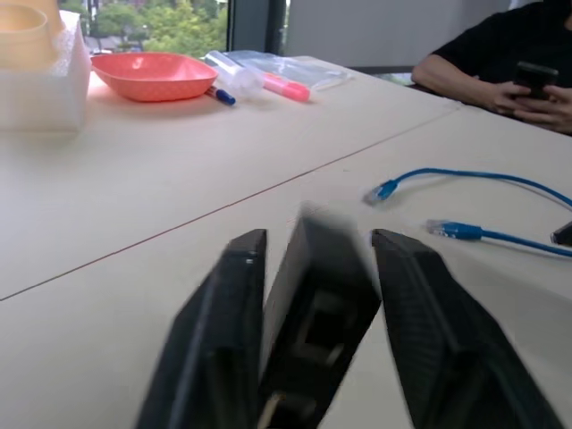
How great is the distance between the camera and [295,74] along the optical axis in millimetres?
611

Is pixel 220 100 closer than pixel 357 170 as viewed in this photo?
No

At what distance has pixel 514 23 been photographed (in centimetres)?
87.4

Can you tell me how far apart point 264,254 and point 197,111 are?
38.7 centimetres

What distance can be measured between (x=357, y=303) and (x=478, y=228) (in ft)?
0.775

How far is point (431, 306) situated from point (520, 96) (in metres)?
0.837

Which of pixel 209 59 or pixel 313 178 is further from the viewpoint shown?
pixel 209 59

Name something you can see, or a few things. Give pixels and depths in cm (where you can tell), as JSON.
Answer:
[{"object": "small black box", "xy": [315, 305], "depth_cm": 7.1}, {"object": "blue Ethernet cable", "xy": [464, 174]}]

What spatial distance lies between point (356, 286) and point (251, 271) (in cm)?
2.2

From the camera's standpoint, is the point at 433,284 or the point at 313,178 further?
the point at 313,178

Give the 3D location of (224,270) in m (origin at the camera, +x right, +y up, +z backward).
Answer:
(-0.013, -0.012, -0.075)

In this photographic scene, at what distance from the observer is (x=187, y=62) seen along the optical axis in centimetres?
51.1

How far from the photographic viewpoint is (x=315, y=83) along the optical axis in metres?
0.585

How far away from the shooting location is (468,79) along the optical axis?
84.8 centimetres

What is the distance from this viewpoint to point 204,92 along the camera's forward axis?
1.577 feet

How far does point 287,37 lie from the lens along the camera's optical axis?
87.4 centimetres

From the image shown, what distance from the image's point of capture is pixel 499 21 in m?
0.887

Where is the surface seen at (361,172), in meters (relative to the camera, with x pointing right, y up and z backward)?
(0.072, 0.041, -0.336)
